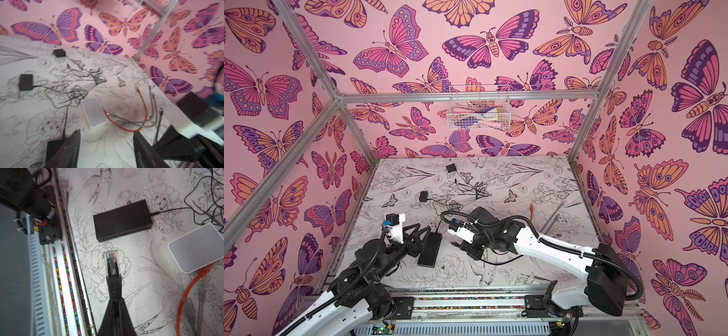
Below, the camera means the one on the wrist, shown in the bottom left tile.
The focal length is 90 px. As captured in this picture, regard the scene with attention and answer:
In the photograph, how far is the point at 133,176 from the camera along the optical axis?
280 mm

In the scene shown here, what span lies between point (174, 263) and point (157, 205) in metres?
0.149

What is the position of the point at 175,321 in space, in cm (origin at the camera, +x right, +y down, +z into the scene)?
(13.1, 13.5, 19.3)

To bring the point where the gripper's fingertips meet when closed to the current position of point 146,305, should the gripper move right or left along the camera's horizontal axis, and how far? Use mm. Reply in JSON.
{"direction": "right", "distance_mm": 74}

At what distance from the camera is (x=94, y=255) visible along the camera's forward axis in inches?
10.20

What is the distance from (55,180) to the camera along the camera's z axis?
34.2 centimetres

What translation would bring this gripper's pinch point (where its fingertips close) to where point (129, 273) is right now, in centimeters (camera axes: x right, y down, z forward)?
(4.1, 0.2, 13.4)

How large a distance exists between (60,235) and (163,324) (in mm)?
334

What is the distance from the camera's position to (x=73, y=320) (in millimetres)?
238

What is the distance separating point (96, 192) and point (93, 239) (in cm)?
14.8

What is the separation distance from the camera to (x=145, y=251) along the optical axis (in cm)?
23.2

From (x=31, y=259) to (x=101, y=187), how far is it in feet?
0.971

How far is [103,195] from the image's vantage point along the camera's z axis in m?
0.291

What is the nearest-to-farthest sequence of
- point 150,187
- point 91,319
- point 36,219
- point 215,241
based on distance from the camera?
point 215,241 < point 91,319 < point 150,187 < point 36,219

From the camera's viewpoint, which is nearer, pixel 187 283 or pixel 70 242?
pixel 187 283

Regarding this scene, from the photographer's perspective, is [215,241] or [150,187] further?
[150,187]

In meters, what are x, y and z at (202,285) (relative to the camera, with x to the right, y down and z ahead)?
(0.181, 0.063, 0.184)

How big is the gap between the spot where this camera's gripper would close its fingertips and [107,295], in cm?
14.6

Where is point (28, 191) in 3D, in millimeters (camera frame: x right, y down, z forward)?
(-184, -125, 214)

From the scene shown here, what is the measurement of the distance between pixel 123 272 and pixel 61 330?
0.199 meters

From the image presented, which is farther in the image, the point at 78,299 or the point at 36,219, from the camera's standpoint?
the point at 36,219

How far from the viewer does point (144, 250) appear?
0.764 feet

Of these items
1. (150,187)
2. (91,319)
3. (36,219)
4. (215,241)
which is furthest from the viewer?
(36,219)

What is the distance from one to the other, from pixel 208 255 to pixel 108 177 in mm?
329

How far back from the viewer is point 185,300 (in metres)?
0.186

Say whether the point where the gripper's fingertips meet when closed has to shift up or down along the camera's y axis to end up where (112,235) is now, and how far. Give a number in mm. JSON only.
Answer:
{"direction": "up", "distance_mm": 87}

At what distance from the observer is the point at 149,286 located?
8.48 inches
